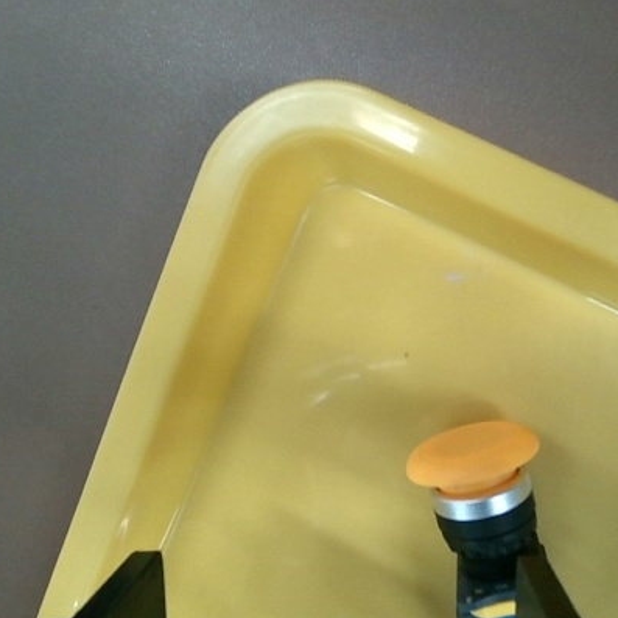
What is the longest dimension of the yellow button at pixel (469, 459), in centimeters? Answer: 4.0
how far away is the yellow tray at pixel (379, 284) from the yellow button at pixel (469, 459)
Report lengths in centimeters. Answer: 6.1
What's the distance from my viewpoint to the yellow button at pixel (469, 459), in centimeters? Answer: 17.4
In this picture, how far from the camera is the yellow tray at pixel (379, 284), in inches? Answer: 7.5
